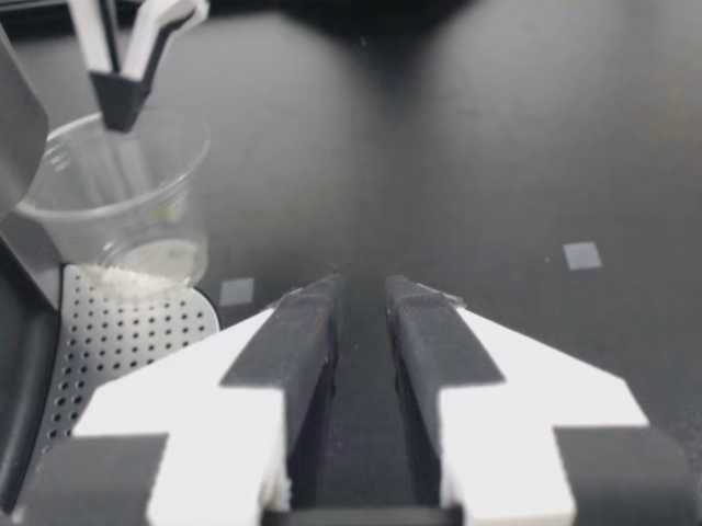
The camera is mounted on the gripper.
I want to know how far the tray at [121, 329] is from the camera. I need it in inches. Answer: Maybe 15.2 in.
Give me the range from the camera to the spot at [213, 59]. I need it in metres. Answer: Roughly 0.569 m from the viewpoint.
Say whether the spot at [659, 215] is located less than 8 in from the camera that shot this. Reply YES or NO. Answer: NO
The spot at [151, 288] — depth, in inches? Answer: 15.3 in.
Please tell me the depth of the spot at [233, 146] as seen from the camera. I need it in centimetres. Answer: 50.7 cm from the camera.
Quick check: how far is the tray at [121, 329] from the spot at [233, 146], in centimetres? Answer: They're about 17.4 cm apart.
